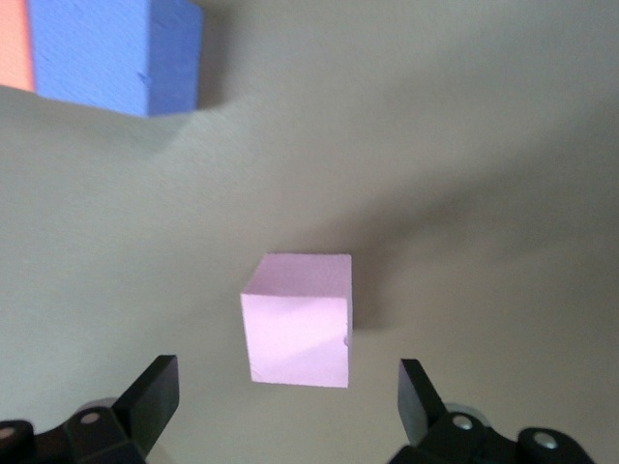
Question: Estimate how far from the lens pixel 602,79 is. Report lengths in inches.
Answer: 8.2 inches

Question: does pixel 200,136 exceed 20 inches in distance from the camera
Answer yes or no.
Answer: no

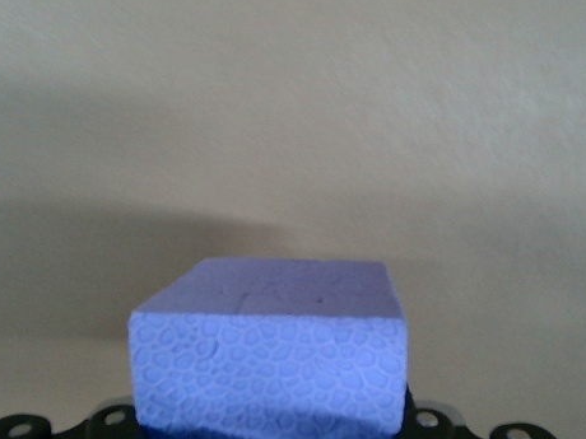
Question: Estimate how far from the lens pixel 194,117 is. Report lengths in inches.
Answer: 8.4 inches

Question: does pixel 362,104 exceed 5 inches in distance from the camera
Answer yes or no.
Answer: yes

